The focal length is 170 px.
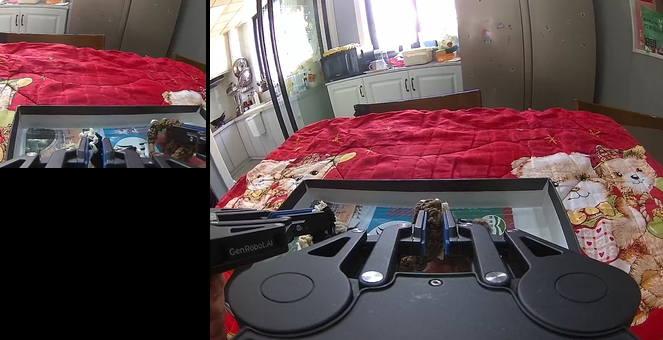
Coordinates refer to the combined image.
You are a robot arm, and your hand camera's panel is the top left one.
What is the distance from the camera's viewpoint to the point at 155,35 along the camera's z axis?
1.44 m

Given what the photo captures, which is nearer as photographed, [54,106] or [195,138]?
[195,138]

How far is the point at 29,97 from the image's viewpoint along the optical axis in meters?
0.28

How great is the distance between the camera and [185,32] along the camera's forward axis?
4.531 feet

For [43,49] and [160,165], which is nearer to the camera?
[160,165]

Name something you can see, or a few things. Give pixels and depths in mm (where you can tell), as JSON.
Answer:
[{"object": "brown braided rope", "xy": [163, 124]}, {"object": "black shallow box", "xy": [106, 110], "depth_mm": 242}]

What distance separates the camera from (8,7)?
53.99 inches

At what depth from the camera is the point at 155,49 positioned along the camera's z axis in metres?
1.50

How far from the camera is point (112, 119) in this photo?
0.25m

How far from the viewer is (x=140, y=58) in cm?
55.3

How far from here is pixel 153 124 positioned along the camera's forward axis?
224mm

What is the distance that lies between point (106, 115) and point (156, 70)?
333 millimetres

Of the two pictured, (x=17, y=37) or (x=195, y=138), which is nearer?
(x=195, y=138)

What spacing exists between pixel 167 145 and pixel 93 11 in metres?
1.22

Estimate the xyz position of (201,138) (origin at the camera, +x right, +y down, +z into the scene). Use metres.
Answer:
(0.095, 0.049, 0.140)

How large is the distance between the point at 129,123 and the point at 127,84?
0.15 m

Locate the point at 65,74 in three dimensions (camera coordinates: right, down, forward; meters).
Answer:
(-0.081, -0.020, 0.376)

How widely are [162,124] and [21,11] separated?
1.65 metres
